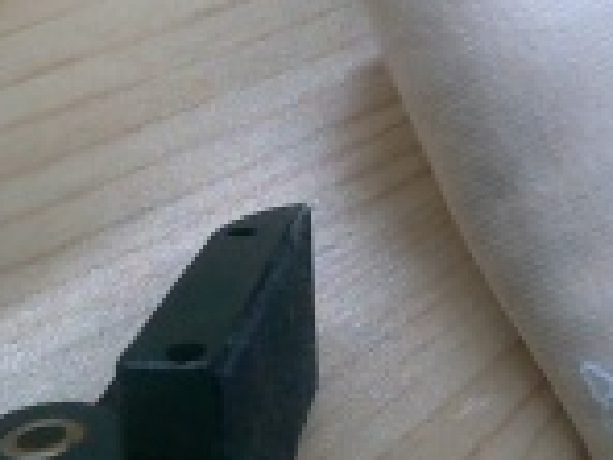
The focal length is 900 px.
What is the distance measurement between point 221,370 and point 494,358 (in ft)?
0.18

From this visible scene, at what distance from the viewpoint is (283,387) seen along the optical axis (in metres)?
0.09

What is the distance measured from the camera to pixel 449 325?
0.12 m

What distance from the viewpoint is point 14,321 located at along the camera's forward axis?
0.12 metres

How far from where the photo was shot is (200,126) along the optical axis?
12.9cm

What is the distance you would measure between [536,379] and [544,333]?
13 millimetres

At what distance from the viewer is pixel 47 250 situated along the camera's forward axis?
4.76 inches

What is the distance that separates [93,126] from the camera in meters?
0.13

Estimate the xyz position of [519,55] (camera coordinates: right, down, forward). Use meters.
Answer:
(0.023, -0.019, 0.094)

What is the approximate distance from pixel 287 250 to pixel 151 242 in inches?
1.43

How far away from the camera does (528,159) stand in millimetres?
97

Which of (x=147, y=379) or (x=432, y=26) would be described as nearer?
(x=147, y=379)

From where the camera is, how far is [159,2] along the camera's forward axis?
13.7 cm

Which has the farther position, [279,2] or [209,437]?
[279,2]

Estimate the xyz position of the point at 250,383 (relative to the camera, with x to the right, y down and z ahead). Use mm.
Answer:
(-4, 13, 76)

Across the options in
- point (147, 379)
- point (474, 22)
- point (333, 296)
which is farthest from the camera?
point (333, 296)

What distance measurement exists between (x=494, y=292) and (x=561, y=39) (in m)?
0.04

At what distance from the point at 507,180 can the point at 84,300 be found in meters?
0.06

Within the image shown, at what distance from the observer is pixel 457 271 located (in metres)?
0.12

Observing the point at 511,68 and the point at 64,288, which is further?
the point at 64,288

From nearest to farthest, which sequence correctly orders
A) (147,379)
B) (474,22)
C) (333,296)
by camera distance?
(147,379) → (474,22) → (333,296)

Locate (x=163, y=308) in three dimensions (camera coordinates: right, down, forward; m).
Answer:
(-0.012, 0.007, 0.079)
